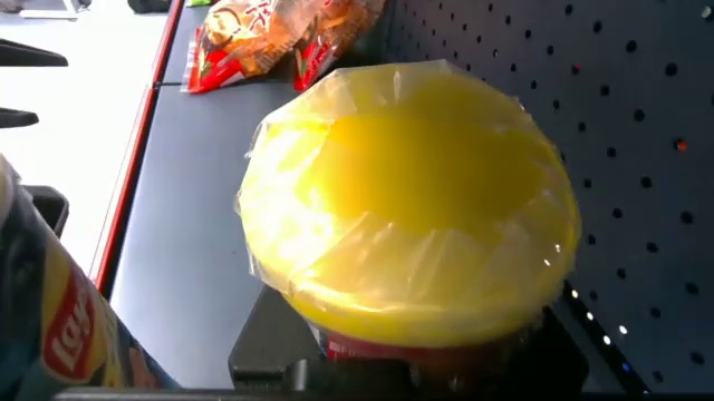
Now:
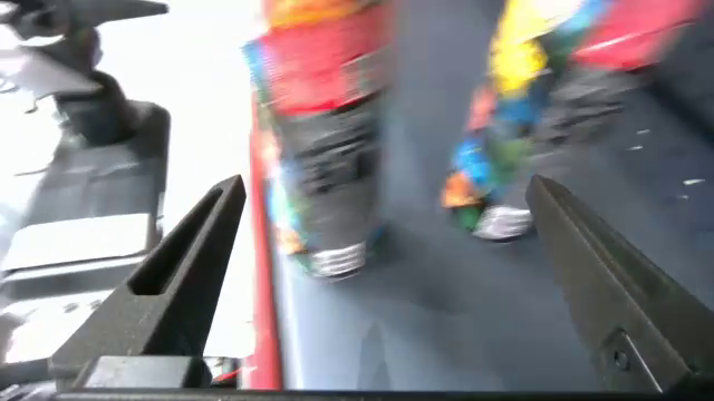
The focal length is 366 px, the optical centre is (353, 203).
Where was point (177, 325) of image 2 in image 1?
on the gripper
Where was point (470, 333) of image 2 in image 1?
out of view
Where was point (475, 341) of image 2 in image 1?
out of view
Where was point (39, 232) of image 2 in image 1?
out of view
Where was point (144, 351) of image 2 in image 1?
on the gripper
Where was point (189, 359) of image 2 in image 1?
on the gripper
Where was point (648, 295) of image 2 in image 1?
on the gripper
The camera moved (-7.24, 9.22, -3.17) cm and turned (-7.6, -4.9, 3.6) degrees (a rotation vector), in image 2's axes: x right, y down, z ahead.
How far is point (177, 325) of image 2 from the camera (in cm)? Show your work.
Same point in image 1: it moves with the camera, so can't triangulate
Depth by eye ≈ 8.0 cm
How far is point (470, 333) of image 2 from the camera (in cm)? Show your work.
Same point in image 1: out of view, so can't triangulate
Depth by eye ≈ 21.3 cm
